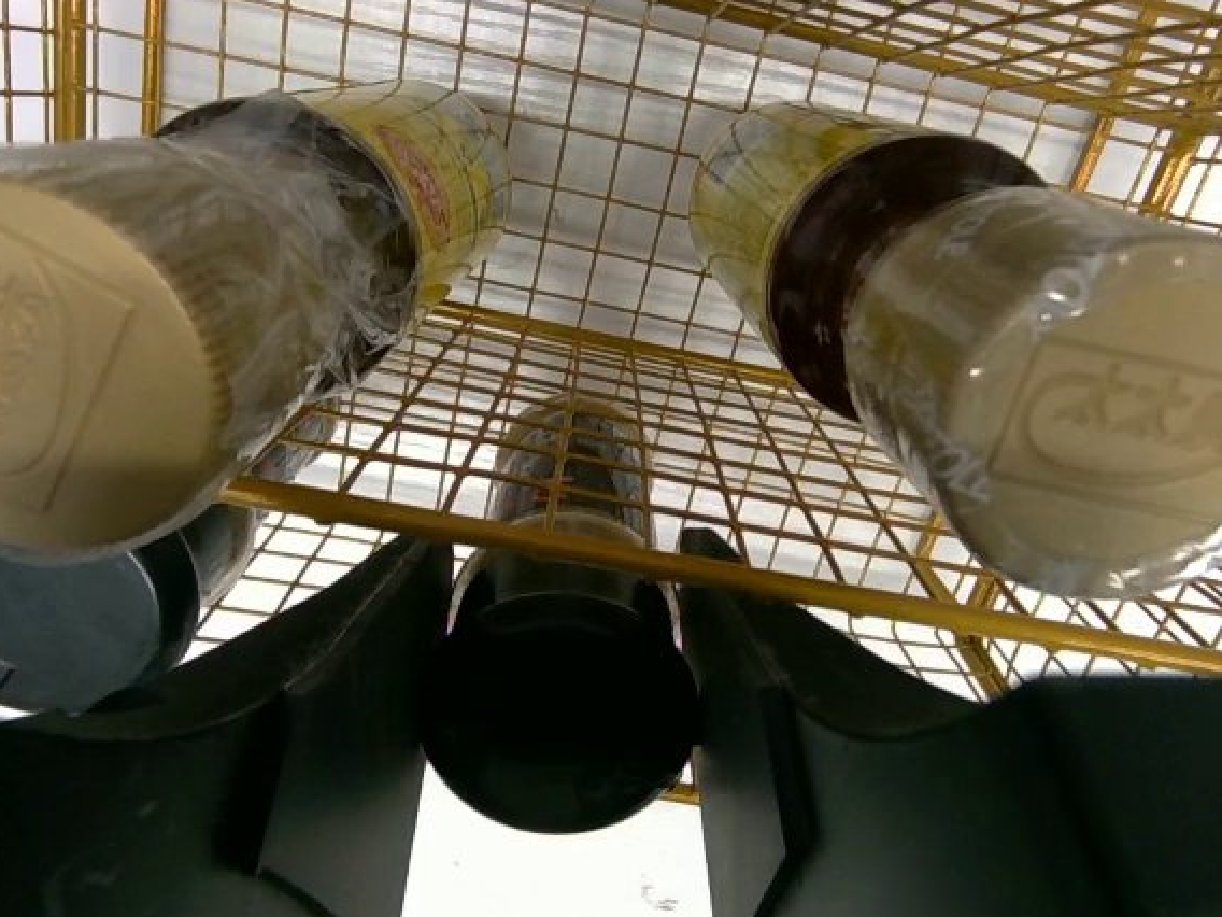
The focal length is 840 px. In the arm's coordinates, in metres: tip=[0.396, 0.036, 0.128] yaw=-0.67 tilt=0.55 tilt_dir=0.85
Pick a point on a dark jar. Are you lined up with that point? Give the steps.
Dark jar: at (560, 717)
Going straight down, the gripper lands at: (567, 542)
Offset right in the image ≈ 0.000 m
Offset up in the image ≈ -0.003 m
Image right, in the arm's axes = (cos(yaw), sin(yaw)) = (cos(-0.67), sin(-0.67)) = (0.784, -0.621)
Image up, in the arm's axes = (-sin(yaw), cos(yaw)) = (0.621, 0.784)
Move = offset right × image right + offset up × image up = 0.000 × (0.784, -0.621) + (-0.003) × (0.621, 0.784) = (-0.002, -0.002) m
Goal = tip + move = (0.396, 0.036) + (-0.002, -0.002) = (0.394, 0.034) m
Length of the move = √((-0.002)² + (-0.002)²) = 0.003 m
Lined up (within 0.02 m)? 0.003 < 0.02, so yes
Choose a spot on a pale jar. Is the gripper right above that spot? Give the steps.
Pale jar: at (59, 369)
Going straight down, the gripper lands at: (567, 542)
Offset right in the image ≈ -0.032 m
Offset up in the image ≈ 0.051 m
Image right, in the arm's axes = (cos(yaw), sin(yaw)) = (cos(-0.67), sin(-0.67)) = (0.784, -0.621)
Image up, in the arm's axes = (-sin(yaw), cos(yaw)) = (0.621, 0.784)
Move = offset right × image right + offset up × image up = -0.032 × (0.784, -0.621) + 0.051 × (0.621, 0.784) = (0.007, 0.060) m
Goal = tip + move = (0.396, 0.036) + (0.007, 0.060) = (0.403, 0.096) m
Length of the move = √(0.007² + 0.060²) = 0.060 m
Lined up (within 0.02 m)? 0.060 ≥ 0.02, so no
